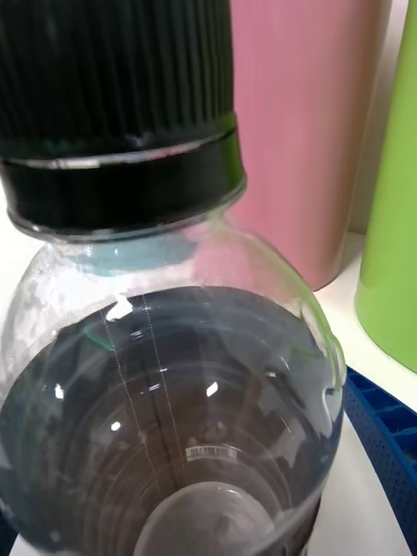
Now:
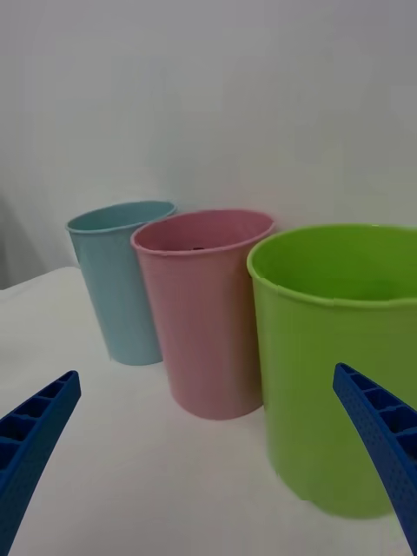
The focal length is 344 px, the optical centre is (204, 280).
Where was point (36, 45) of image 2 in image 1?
out of view
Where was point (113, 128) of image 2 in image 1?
out of view
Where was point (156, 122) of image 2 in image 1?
out of view
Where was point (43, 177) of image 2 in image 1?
out of view
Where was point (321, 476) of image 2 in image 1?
out of view
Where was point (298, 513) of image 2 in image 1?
out of view
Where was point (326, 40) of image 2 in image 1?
out of view
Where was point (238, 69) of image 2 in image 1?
out of view
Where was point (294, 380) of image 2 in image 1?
out of view
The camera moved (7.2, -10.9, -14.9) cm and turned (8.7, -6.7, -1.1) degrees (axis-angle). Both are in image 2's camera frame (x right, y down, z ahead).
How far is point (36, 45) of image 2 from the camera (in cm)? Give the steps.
In image 1: out of view, so can't triangulate
Estimated depth: about 65.6 cm
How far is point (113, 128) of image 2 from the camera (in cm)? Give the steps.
In image 1: out of view, so can't triangulate
Estimated depth: about 58.8 cm
